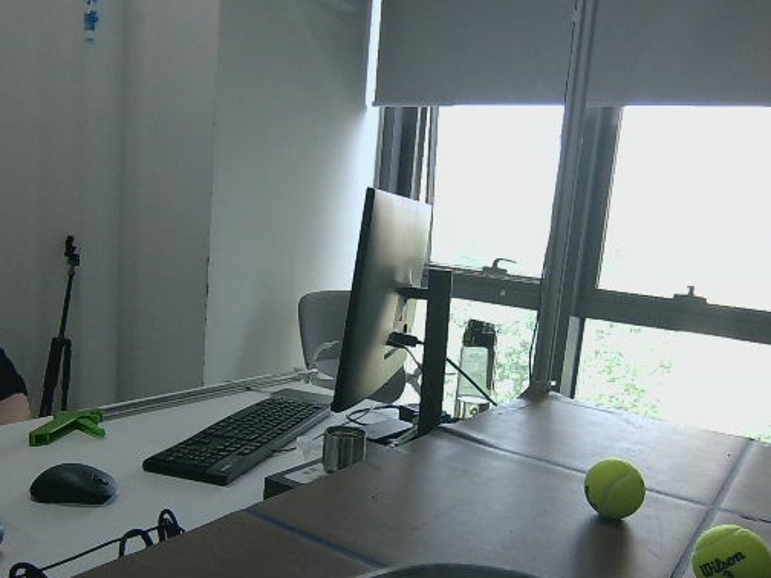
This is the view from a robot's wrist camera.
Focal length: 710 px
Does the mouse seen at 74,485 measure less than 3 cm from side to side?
No
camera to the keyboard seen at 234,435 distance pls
123.0 cm
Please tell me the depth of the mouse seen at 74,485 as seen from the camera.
95.0 cm
